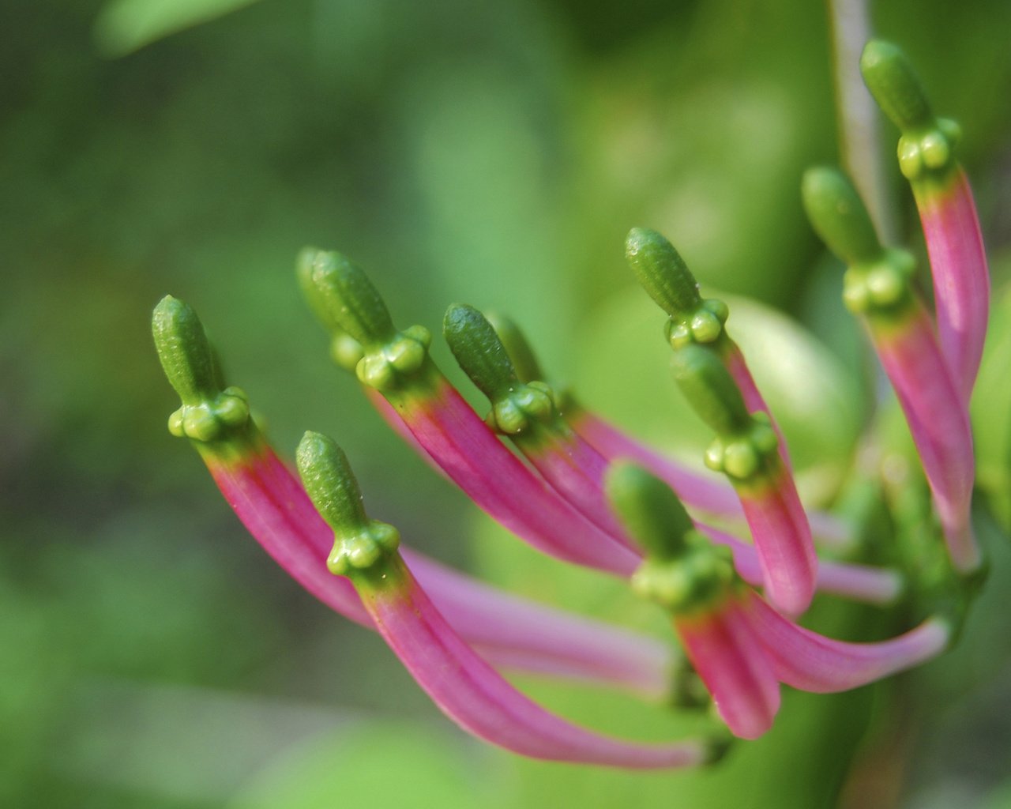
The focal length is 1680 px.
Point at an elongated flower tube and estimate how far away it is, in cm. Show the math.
Location: (310, 539)
Edges: (157, 345), (658, 697)
Apparent span = sqrt((658 - 157)^2 + (697 - 345)^2) = 612 px
True span ≈ 4.1 cm
Distance from the camera = focal length * true span / apparent span = 1680 * 4.1 / 612 = 11.3 cm
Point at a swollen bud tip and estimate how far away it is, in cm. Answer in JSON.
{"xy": [342, 506], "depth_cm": 10.4}
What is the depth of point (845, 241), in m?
0.105
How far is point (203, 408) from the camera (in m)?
0.108
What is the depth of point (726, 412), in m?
0.099
